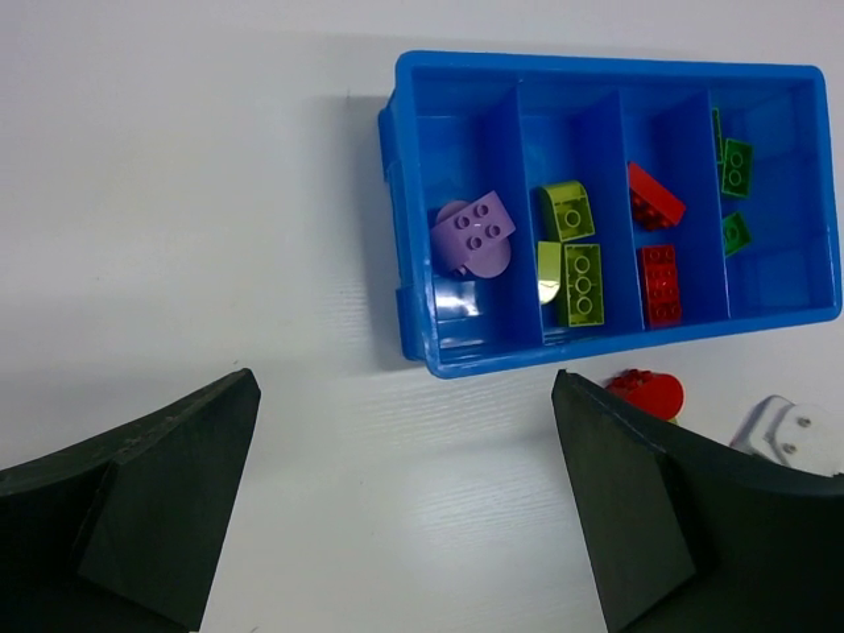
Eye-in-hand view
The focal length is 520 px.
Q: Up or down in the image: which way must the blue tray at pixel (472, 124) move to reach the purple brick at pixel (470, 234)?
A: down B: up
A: A
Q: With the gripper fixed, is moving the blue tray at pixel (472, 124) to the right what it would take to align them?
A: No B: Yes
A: A
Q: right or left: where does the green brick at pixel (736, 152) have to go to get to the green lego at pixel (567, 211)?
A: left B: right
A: A
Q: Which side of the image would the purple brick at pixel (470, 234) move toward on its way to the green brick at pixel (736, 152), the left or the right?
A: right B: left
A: A
